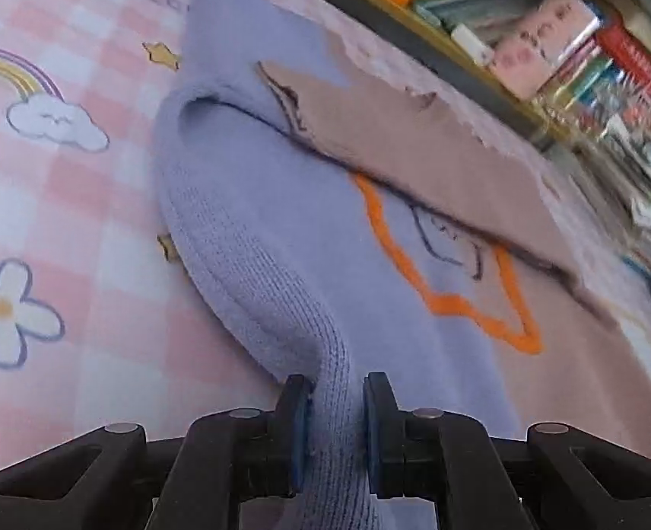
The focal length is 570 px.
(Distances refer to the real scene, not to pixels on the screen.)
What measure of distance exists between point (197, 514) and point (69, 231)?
0.14 meters

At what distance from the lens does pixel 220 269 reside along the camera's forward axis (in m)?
0.19

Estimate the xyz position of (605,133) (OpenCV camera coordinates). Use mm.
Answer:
(449, -209, 816)

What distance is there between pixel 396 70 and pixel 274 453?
0.55 m

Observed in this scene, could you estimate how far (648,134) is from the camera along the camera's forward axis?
859 millimetres

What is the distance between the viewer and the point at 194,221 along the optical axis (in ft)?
0.66

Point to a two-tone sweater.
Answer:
(267, 211)

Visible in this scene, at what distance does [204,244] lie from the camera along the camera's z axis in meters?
0.20

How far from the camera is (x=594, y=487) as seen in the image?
71 mm

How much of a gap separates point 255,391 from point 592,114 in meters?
0.86

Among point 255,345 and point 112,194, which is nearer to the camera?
point 255,345

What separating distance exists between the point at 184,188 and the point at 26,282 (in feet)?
0.24

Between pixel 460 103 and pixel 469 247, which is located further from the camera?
pixel 460 103

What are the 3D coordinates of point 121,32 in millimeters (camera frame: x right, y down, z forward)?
(-117, -131, 288)

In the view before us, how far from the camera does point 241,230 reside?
0.20 metres

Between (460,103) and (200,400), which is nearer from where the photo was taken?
(200,400)

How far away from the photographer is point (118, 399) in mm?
158

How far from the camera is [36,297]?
16.0cm
